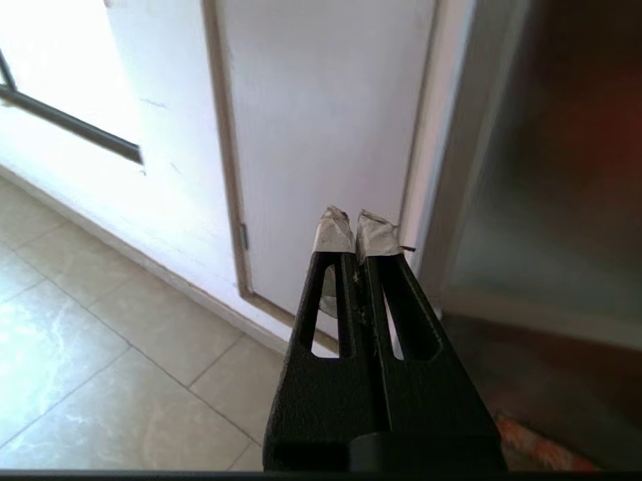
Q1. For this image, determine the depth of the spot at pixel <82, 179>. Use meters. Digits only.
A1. 1.89

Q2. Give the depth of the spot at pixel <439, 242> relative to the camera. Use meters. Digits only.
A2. 0.40

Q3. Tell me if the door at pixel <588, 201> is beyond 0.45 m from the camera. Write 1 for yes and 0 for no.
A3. 0

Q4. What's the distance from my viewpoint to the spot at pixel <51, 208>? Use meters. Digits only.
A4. 2.22

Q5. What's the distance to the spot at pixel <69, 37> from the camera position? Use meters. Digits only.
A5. 1.52

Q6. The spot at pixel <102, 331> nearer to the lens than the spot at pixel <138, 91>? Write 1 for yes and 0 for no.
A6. 0

